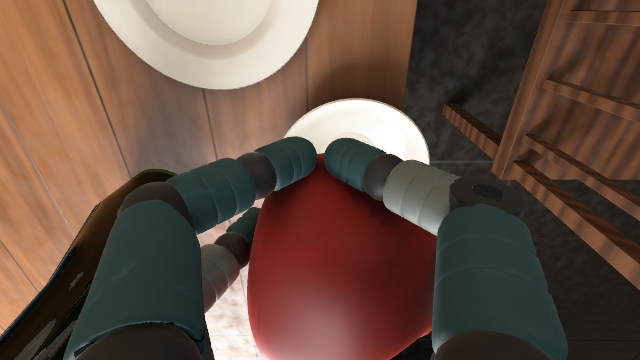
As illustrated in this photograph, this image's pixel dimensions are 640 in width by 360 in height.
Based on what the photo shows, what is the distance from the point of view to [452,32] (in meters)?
1.05

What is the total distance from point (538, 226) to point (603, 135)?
3.114 ft

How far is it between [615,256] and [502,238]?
630 mm

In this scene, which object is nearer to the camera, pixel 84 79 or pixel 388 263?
pixel 388 263

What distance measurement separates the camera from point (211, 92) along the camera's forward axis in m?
0.36

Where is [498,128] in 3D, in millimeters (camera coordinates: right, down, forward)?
(748, -216, 1233)

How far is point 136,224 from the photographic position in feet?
0.20

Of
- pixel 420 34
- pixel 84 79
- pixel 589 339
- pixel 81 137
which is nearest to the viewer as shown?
pixel 84 79

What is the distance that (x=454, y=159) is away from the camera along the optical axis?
4.289ft

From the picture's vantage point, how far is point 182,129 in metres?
0.39

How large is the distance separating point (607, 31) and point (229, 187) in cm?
86.0

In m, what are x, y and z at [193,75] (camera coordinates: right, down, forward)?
(-0.146, -0.121, 0.340)

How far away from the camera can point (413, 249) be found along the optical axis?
4.07 inches

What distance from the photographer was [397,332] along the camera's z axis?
10.0 centimetres

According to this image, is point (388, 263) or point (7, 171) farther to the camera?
point (7, 171)

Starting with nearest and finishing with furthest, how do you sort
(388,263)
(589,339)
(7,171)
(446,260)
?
(446,260) → (388,263) → (7,171) → (589,339)

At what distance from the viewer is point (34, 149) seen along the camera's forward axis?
0.41 m

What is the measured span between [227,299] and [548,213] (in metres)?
1.58

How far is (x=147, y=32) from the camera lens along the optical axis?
31.8 centimetres

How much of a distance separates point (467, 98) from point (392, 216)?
125.0 centimetres

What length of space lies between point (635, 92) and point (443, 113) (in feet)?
1.88

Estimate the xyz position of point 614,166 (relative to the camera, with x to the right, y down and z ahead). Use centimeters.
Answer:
(76.0, -3.5, 75.9)
